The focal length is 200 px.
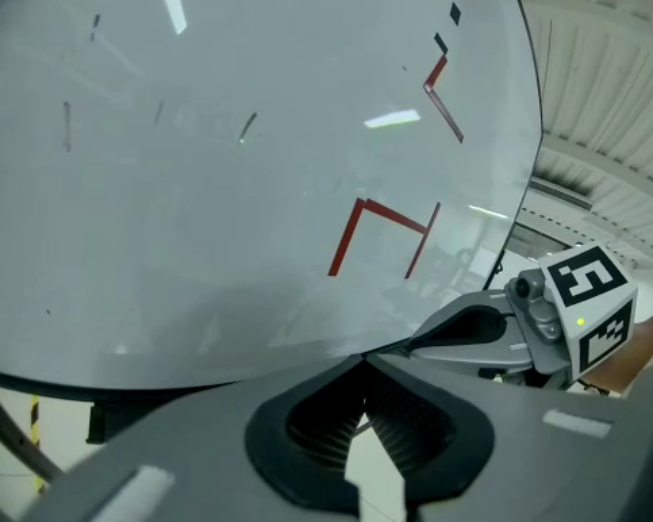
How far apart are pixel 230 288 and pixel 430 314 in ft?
1.372

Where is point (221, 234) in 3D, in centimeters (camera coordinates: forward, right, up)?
(13.7, -7.3, 1.8)

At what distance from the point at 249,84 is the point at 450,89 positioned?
0.231 m

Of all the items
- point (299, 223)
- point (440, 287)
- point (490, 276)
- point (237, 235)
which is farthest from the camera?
point (490, 276)

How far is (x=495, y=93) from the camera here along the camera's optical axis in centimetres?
21.6

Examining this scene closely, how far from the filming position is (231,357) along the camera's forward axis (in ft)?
0.602

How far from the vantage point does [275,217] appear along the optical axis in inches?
5.97

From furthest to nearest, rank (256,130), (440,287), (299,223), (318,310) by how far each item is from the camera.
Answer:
(440,287) → (318,310) → (299,223) → (256,130)

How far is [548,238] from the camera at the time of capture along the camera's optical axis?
2.638m

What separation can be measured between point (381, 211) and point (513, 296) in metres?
0.157

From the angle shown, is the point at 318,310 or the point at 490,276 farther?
the point at 490,276

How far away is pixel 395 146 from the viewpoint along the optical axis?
176mm

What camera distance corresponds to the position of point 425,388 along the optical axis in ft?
0.201

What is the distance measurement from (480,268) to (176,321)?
70.8cm

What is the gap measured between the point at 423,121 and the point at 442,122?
0.040m

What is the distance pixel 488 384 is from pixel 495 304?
0.475 feet

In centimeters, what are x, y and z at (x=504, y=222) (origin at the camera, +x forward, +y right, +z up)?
(50.4, 57.5, 12.9)

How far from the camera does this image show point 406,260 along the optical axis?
26.9 cm

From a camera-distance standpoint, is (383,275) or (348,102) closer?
(348,102)

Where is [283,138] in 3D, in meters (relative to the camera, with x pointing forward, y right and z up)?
(0.128, -0.032, 0.083)

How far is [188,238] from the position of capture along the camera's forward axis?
0.415 ft

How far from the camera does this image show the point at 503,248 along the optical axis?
0.633m

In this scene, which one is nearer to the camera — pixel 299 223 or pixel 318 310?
pixel 299 223
